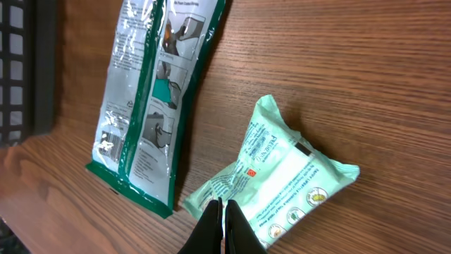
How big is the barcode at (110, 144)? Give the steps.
Physical size ~ 2.9 cm
Endpoints: (107, 157), (113, 135)
Apparent size = sqrt((113 - 107)**2 + (157 - 135)**2) = 23 px
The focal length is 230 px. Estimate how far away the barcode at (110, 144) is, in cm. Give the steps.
Depth = focal length * physical size / apparent size = 230 * 2.9 / 23 = 29.0 cm
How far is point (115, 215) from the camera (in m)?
0.306
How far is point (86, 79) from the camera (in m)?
0.323
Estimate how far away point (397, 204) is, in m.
0.146
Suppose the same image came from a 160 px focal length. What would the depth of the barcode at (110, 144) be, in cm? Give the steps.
Depth = focal length * physical size / apparent size = 160 * 2.9 / 23 = 20.2 cm
